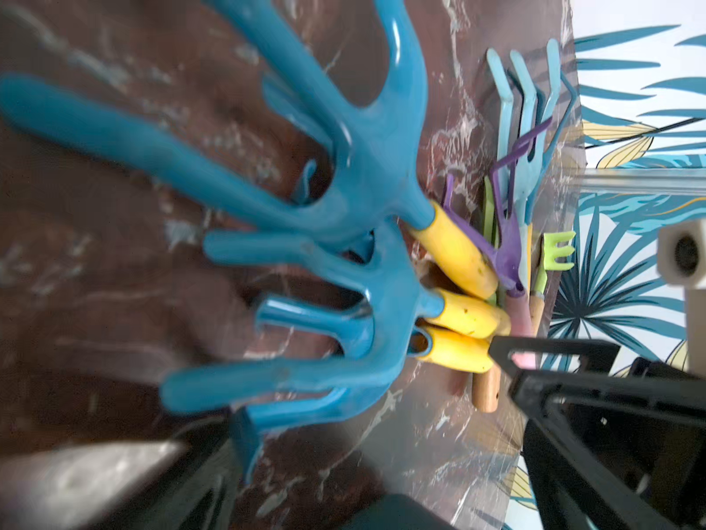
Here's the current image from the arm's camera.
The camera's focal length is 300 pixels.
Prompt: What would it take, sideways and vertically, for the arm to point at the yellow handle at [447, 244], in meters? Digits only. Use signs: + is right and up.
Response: (0.032, 0.030)

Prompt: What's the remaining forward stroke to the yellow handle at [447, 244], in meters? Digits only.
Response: 0.073

